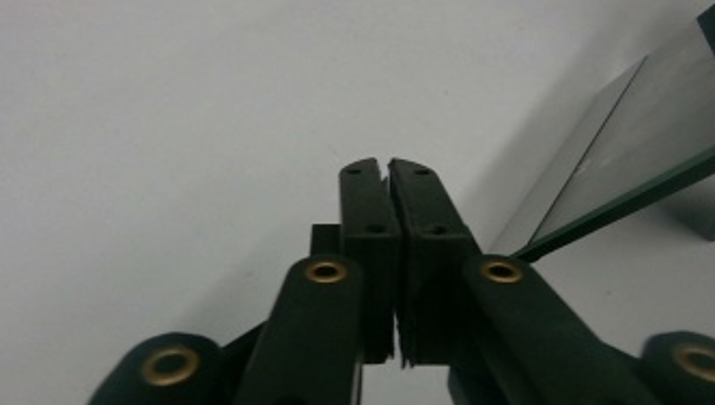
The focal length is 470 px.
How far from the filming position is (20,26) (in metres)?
0.196

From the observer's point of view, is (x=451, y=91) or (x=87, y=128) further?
(x=451, y=91)

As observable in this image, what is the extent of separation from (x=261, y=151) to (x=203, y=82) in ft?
0.147

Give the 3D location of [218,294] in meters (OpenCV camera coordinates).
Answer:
(-0.043, 0.028, 0.143)

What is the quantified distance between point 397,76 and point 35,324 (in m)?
0.177

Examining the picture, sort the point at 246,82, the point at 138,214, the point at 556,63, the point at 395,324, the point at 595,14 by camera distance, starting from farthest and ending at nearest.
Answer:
the point at 595,14 > the point at 556,63 > the point at 246,82 > the point at 138,214 > the point at 395,324

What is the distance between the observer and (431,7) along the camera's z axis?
0.909 feet

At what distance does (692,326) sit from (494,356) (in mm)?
159

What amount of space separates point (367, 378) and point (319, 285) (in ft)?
0.261

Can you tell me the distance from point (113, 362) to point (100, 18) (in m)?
0.161

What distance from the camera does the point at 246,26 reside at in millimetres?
229

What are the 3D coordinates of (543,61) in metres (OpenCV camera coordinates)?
(0.105, -0.079, 0.266)

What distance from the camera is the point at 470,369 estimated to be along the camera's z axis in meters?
0.073

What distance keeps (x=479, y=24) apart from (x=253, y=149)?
168mm

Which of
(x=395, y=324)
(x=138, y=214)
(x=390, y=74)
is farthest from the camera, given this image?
(x=390, y=74)

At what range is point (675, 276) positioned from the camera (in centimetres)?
18.7

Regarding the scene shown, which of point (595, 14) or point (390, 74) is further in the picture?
point (595, 14)

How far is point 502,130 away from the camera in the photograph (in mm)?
220

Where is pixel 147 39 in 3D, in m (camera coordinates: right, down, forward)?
(-0.093, -0.072, 0.208)

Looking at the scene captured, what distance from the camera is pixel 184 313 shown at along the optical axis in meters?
0.137

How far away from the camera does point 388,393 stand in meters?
0.135

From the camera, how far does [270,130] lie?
19.0 centimetres

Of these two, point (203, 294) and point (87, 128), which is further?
point (87, 128)
